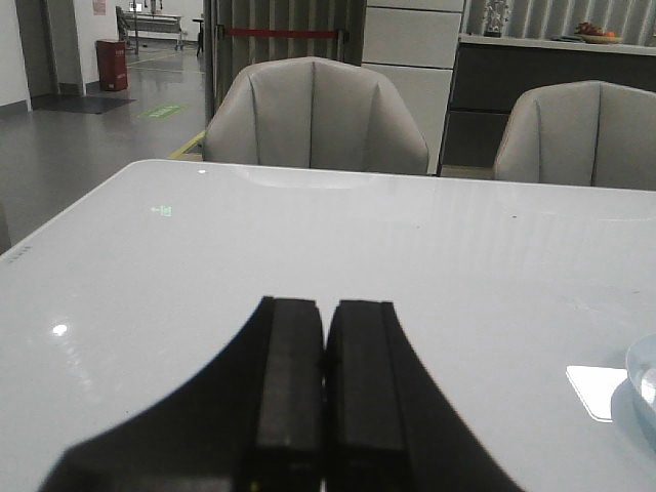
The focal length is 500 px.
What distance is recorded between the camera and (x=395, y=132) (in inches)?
43.10

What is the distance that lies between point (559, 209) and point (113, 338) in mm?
666

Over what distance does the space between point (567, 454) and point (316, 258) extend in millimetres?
323

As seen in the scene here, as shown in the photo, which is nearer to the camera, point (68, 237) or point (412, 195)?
point (68, 237)

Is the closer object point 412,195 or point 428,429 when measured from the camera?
point 428,429

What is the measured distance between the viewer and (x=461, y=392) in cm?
38.6

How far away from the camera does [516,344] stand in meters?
0.447

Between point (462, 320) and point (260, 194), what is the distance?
1.326 ft

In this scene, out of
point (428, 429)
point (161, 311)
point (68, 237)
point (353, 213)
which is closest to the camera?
point (428, 429)

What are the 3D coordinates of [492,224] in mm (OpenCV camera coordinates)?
(232, 2, 715)

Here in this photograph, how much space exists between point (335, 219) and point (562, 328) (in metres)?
0.322

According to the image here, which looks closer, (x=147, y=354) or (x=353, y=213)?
(x=147, y=354)

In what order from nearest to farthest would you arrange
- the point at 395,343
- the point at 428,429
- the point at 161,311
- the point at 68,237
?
1. the point at 428,429
2. the point at 395,343
3. the point at 161,311
4. the point at 68,237

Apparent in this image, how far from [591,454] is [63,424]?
0.350m

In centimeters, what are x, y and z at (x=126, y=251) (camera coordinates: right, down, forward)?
(-23.0, 3.2, 57.3)

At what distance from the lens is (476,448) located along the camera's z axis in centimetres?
7.2

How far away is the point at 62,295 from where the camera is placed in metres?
0.481

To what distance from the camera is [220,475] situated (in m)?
0.061

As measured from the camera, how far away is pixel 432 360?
42.0 centimetres

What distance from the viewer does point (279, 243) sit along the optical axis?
2.024 feet

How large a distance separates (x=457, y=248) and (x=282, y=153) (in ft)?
1.985

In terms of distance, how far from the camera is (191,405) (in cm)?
7.4

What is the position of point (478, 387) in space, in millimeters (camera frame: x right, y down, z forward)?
(116, 128, 392)
